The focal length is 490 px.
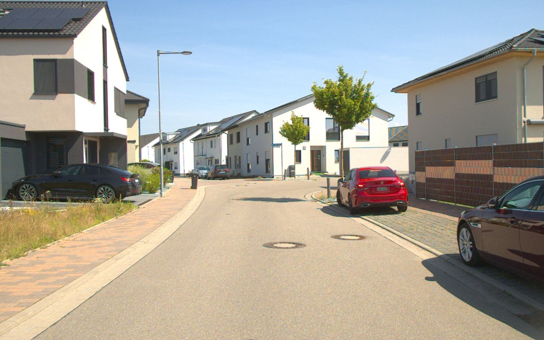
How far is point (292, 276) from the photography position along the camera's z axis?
7.08 meters

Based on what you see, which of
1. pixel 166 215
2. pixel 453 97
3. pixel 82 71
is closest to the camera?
pixel 166 215

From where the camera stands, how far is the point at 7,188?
1881 cm

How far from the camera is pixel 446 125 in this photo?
88.1ft

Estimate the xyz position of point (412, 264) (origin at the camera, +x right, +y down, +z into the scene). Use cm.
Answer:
(224, 144, 785)

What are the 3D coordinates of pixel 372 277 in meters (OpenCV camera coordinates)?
(1.44, 1.47, 7.05)

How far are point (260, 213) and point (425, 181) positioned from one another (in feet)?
24.7

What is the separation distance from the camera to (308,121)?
49.0 m

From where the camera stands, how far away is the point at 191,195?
77.0 feet

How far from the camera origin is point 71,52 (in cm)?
1990

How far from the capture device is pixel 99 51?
23.7m

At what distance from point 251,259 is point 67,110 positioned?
14.6 meters

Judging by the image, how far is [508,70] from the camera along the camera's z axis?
71.5 ft

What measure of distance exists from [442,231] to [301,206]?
7.83 m

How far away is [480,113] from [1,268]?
2216 cm

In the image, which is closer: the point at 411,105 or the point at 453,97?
the point at 453,97

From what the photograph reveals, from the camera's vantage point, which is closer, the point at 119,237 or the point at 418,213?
the point at 119,237

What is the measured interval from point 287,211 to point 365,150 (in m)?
29.7

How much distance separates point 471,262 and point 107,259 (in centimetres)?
581

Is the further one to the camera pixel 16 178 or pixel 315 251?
pixel 16 178

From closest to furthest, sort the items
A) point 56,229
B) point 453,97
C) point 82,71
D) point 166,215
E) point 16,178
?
1. point 56,229
2. point 166,215
3. point 16,178
4. point 82,71
5. point 453,97

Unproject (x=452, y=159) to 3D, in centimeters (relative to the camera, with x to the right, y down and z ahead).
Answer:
(625, -35, 1701)

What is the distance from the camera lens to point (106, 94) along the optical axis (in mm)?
25223
